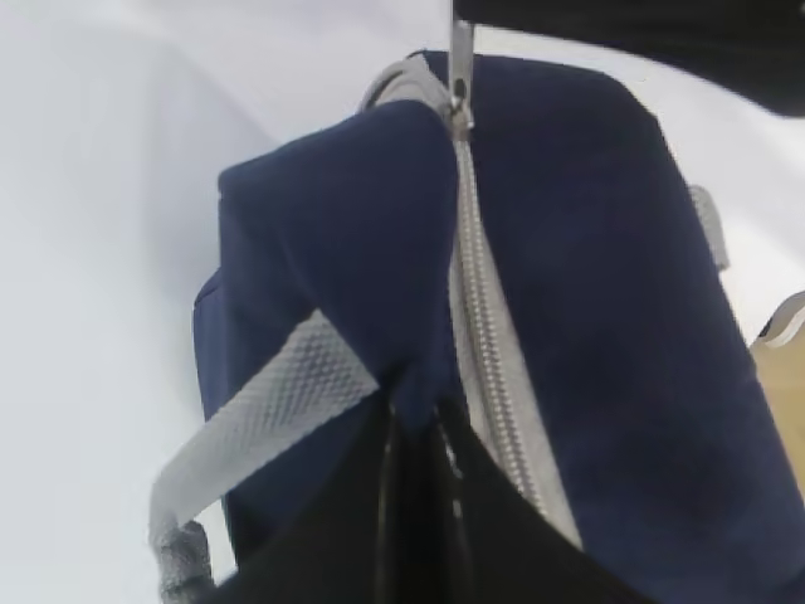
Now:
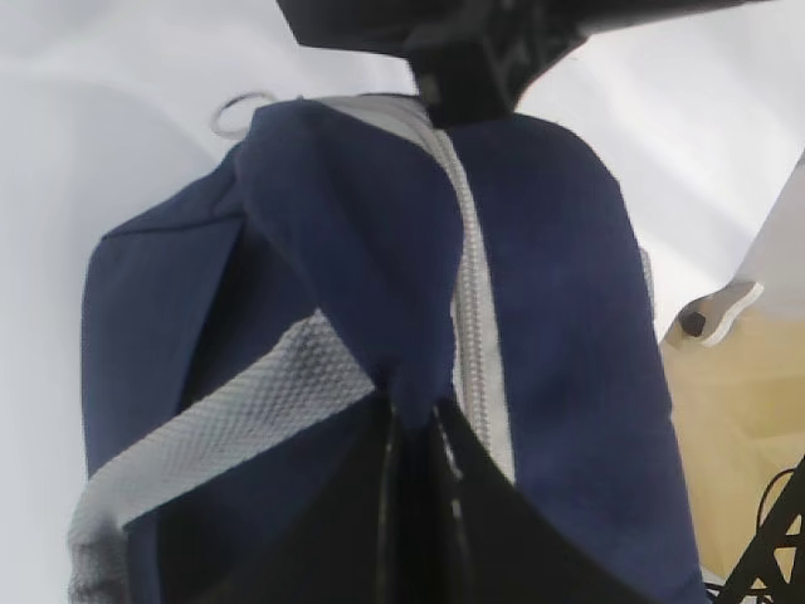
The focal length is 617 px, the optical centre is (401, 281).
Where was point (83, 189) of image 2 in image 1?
[186, 140]
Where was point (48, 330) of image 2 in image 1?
[147, 278]
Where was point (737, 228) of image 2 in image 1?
out of view
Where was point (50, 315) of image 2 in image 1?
[150, 264]
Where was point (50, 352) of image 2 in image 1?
[148, 301]
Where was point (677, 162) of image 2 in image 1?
[789, 151]
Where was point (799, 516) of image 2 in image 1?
out of view
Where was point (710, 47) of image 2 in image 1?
out of view
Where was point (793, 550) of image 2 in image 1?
out of view
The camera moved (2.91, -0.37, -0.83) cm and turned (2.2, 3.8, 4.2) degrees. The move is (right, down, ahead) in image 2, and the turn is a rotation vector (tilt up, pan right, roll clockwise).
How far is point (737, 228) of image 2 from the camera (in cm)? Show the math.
Same point in image 1: out of view, so can't triangulate
Estimated depth ≈ 48.2 cm
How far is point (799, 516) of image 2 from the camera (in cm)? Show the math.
Same point in image 1: out of view, so can't triangulate
Estimated depth ≈ 51.2 cm
